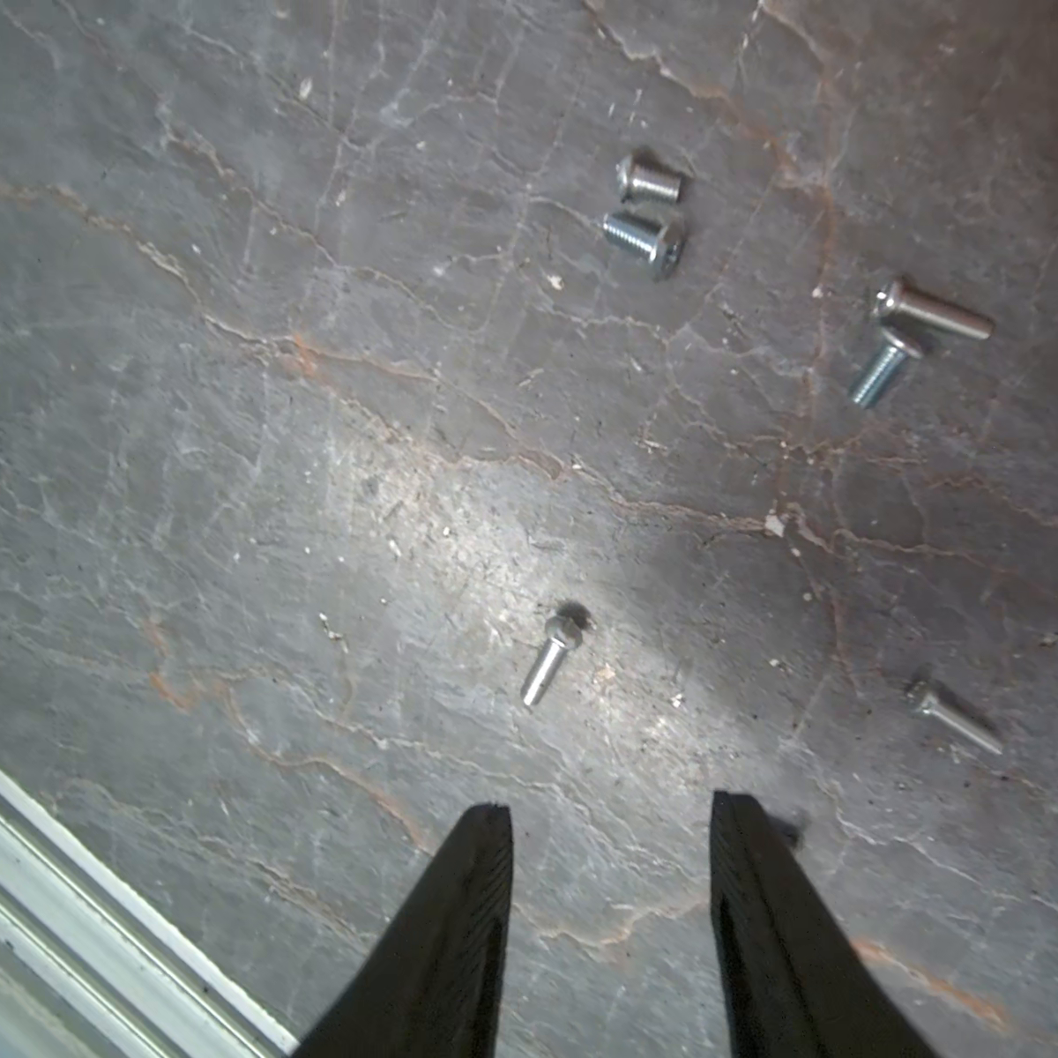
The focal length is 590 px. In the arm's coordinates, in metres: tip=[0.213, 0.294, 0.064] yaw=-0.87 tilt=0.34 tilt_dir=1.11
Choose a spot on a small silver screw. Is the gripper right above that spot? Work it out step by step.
Small silver screw: at (562, 626)
Where the gripper would land: (646, 692)
Gap right in the picture: about -0.020 m
Gap up in the picture: about 0.018 m
Picture right, in the arm's axes = (cos(yaw), sin(yaw)) = (cos(-0.87), sin(-0.87)) = (0.645, -0.764)
Picture up, in the arm's axes = (-sin(yaw), cos(yaw)) = (0.764, 0.645)
Move = gap right * picture right + gap up * picture up = -0.020 * (0.645, -0.764) + 0.018 * (0.764, 0.645) = (0.001, 0.027) m
Goal = tip + move = (0.213, 0.294) + (0.001, 0.027) = (0.214, 0.321) m
Distance to move = sqrt(0.001^2 + 0.027^2) = 0.027 m
Lined up (within 0.02 m)? 0.027 >= 0.02, so no
